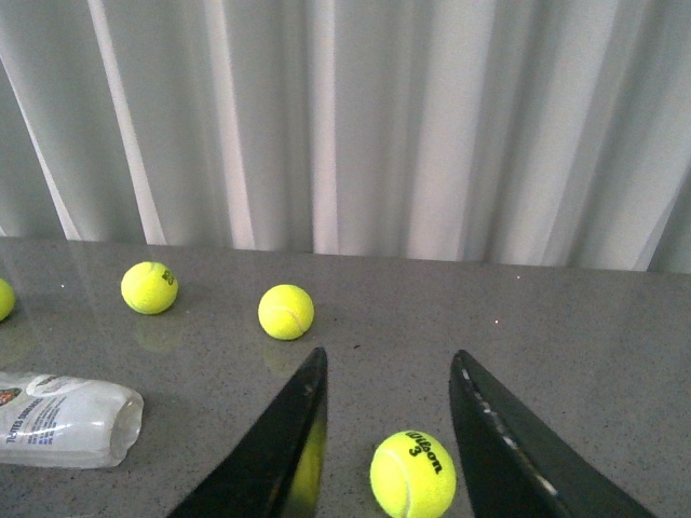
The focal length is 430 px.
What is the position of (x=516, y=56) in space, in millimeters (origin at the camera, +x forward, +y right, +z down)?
(578, 231, -282)

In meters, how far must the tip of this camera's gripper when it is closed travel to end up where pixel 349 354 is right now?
0.419

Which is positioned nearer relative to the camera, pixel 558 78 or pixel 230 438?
pixel 230 438

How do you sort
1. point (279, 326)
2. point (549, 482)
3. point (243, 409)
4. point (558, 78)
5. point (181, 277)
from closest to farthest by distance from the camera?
point (549, 482)
point (243, 409)
point (279, 326)
point (558, 78)
point (181, 277)

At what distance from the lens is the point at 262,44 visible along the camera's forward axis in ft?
1.865

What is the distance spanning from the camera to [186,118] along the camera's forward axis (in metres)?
0.652

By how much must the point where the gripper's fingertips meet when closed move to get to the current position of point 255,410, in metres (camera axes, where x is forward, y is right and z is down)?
(0.337, -0.100, 0.127)

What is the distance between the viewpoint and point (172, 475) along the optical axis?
37.3cm

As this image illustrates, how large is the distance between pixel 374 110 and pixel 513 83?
0.198m

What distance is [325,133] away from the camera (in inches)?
24.22

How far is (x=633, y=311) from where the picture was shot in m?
0.599

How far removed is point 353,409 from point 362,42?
45.1cm

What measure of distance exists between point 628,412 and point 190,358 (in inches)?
18.96

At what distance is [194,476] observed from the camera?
373 millimetres

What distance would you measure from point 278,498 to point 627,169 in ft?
2.450

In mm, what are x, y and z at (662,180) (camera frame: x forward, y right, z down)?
(617, 459, -121)

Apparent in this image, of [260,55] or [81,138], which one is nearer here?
[260,55]

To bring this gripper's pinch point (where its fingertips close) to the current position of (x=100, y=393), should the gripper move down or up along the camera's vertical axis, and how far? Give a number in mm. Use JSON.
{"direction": "down", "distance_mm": 91}

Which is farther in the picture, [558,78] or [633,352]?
[558,78]

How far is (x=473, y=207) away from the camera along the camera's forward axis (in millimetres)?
687

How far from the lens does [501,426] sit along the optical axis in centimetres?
7.2

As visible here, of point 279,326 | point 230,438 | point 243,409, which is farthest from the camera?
point 279,326

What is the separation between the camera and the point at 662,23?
0.543 m

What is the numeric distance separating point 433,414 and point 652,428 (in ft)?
0.716

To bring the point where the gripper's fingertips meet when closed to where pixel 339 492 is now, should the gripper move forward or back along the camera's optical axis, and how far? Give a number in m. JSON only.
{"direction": "forward", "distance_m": 0.261}

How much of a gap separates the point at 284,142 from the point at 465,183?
0.281 meters

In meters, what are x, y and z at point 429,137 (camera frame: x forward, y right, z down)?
(0.623, 0.121, -0.184)
